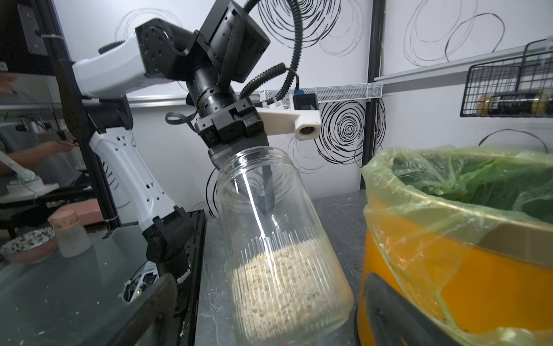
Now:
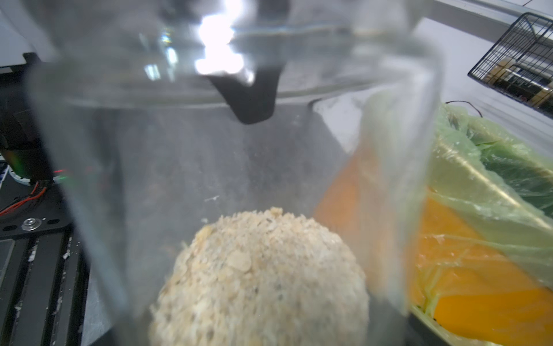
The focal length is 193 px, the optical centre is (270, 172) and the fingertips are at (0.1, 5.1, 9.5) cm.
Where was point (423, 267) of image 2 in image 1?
[408, 268]
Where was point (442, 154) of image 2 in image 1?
[381, 185]
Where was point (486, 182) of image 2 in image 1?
[402, 191]
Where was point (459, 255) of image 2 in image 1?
[419, 246]
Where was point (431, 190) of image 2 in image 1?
[377, 208]
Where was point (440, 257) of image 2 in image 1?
[411, 254]
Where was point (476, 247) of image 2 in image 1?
[424, 236]
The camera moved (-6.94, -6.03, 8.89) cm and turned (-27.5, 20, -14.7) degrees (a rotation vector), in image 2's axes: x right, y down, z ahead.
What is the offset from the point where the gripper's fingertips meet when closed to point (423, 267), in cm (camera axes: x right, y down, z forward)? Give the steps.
Same point in image 1: (408, 268)
Lens distortion: small
With the camera's turn undone = (408, 268) rotated by (27.5, -20, 14.7) degrees = (303, 179)
Disparity in x = 303 - 423 = -120 px
Pixels from centre = 303 - 270 = 33 px
Depth = (focal length * move right - pixels from centre * move ahead) / disparity = (193 * (-6.94) - 33 * 8.89) / (-120) = (-1339.42 - 293.37) / (-120) = -1632.79 / (-120) = 13.6 cm
Right of the camera ~ 10.8 cm
Down from the camera ~ 6.3 cm
Offset = (right, down, depth) - fingertips = (10.8, 6.3, 13.6) - (0.1, 5.1, 9.5) = (10.7, 1.2, 4.1) cm
Between the fingers? no
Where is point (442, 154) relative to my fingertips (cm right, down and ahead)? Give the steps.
Same point in image 1: (381, 185)
Lens distortion: small
With the camera's turn undone = (381, 185) rotated by (27.5, -20, 14.7) degrees = (312, 111)
Disparity in x = 312 - 442 = -130 px
Pixels from centre = 312 - 270 = 42 px
Depth = (focal length * move right - pixels from centre * move ahead) / disparity = (193 * (-6.94) - 42 * 8.89) / (-130) = (-1339.42 - 373.38) / (-130) = -1712.8 / (-130) = 13.2 cm
Right of the camera = (x - centre x) * depth / focal length = (442 - 270) * 13.2 / 193 = 11.8 cm
Down from the camera = (y - centre y) * depth / focal length = (154 - 172) * 13.2 / 193 = -1.2 cm
Offset = (right, down, depth) - fingertips = (11.8, -1.2, 13.2) - (0.1, 5.1, 9.5) = (11.7, -6.3, 3.7) cm
Between the fingers? no
